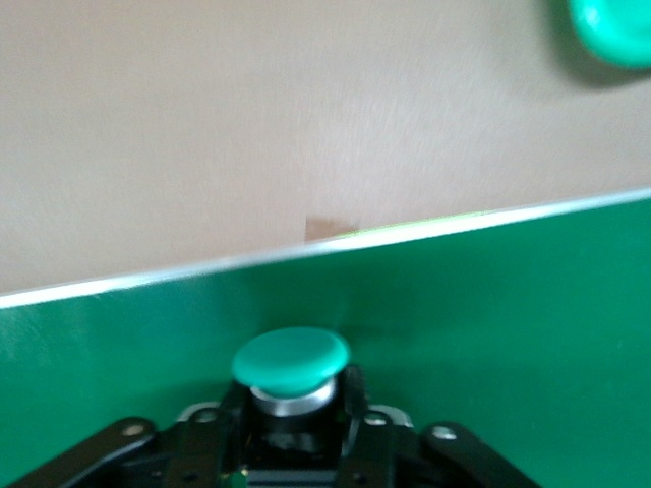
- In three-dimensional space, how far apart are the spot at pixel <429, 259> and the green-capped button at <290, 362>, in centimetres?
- I'd say 6.0 centimetres.
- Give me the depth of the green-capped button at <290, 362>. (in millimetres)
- About 129 millimetres from the camera.
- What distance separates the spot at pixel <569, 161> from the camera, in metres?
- Its depth is about 0.202 metres.
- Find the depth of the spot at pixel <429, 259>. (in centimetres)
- 14.1 centimetres or so.
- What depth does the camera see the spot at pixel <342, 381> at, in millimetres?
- Maybe 140 millimetres.
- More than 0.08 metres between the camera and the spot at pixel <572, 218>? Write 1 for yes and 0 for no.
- 1
